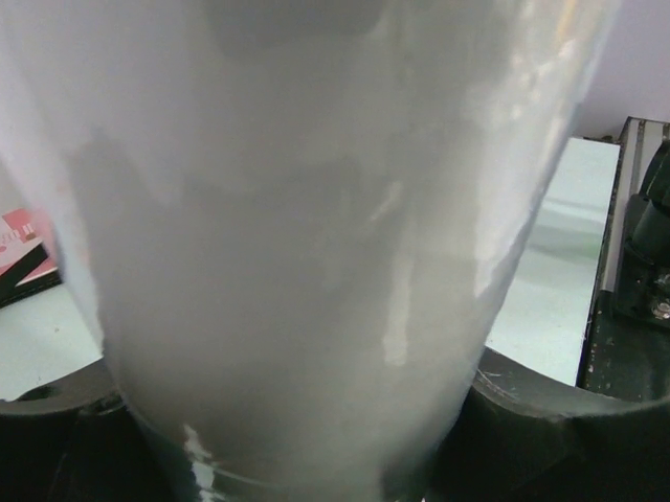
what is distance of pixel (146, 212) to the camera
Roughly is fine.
2 inches.
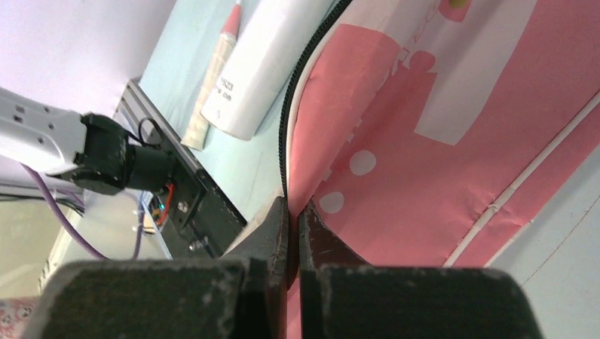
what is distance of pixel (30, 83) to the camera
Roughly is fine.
23 inches.
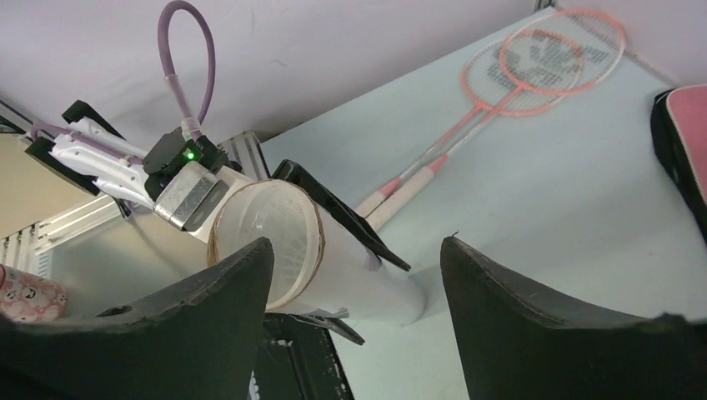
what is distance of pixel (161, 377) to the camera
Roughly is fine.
3 inches.
